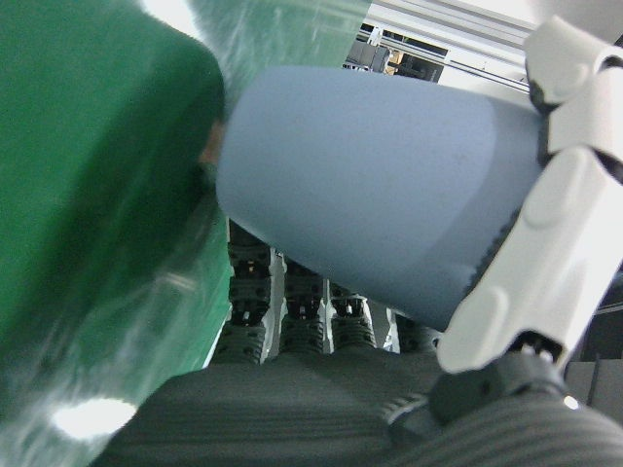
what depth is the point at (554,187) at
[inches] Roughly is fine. 3 in
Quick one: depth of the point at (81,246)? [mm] 90 mm
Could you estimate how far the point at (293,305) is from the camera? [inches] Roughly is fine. 8 in
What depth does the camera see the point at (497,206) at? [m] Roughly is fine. 0.09 m
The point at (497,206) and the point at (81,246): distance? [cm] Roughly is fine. 8 cm
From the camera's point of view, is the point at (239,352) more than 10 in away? Nope
